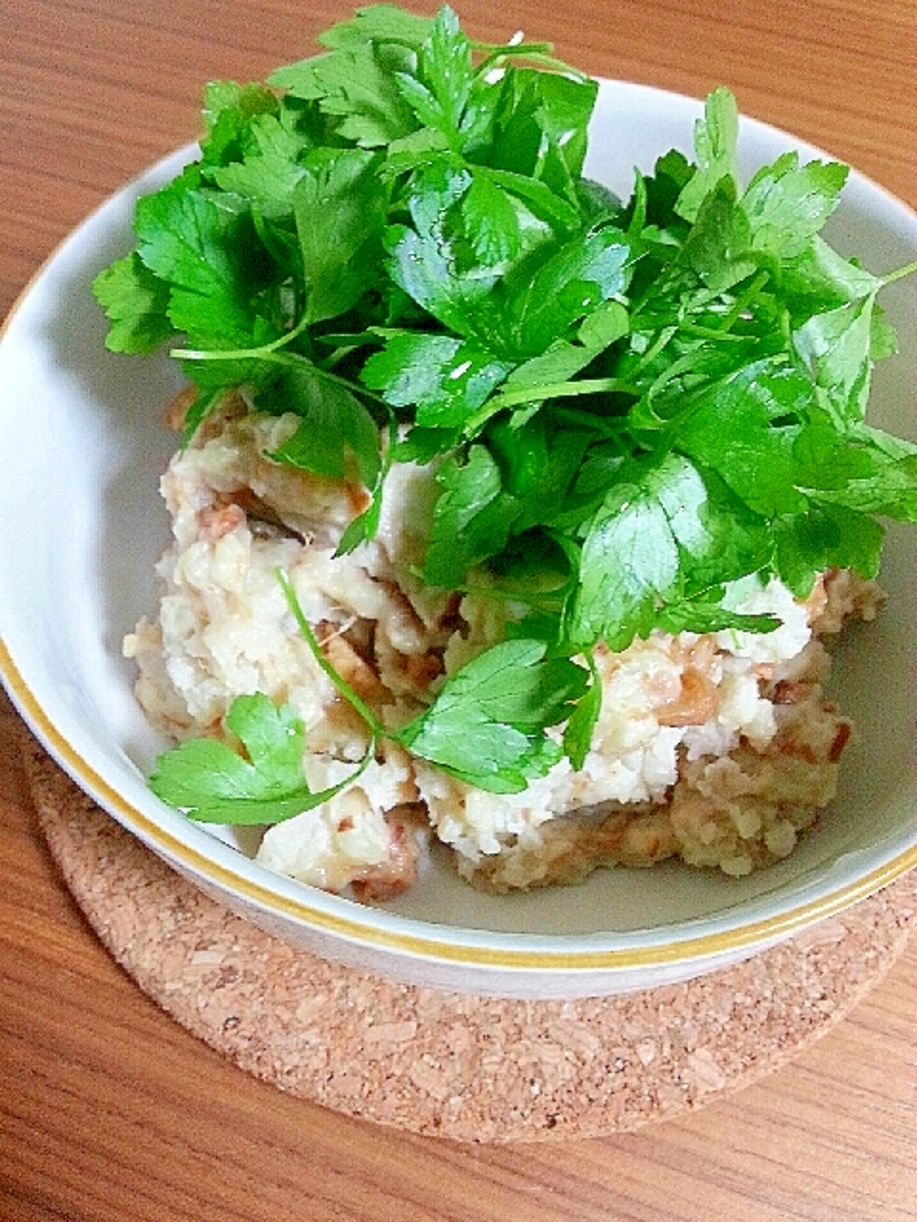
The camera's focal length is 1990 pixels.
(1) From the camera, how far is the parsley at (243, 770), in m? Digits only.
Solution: 0.282
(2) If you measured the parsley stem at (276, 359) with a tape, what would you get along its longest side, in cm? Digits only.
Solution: 3.1
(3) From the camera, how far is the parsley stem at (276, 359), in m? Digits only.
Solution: 0.286
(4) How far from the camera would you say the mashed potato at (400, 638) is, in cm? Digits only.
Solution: 30.4
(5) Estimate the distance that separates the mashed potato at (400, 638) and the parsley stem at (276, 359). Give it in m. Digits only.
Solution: 0.047
